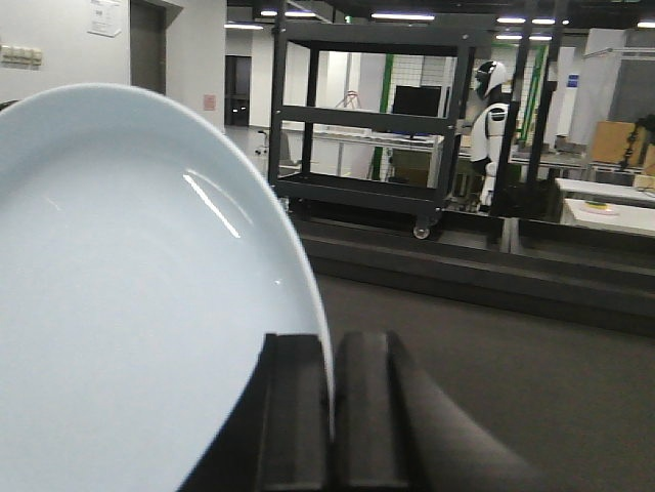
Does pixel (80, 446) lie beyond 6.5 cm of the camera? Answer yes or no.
Yes
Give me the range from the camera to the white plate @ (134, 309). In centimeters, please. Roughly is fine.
Roughly 16 cm from the viewpoint.
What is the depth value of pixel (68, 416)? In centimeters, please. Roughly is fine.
Close to 16 cm.
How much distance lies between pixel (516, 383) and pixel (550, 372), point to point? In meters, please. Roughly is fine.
roughly 0.08 m
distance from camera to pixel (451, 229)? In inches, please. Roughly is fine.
I'd say 74 in.
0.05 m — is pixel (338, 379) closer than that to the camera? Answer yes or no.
No
